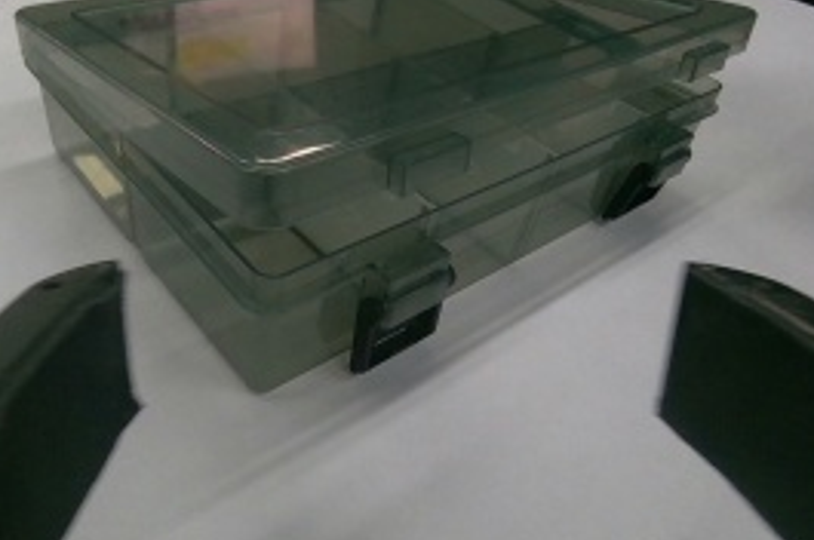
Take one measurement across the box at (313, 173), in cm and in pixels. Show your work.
True size ≈ 19.6 cm
Endpoints: (103, 204), (705, 117)
Size in pixels = √((705 - 103)² + (204 - 117)²) = 608 px
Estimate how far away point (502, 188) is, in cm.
17.0
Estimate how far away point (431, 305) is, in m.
0.162
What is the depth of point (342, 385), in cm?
17.0
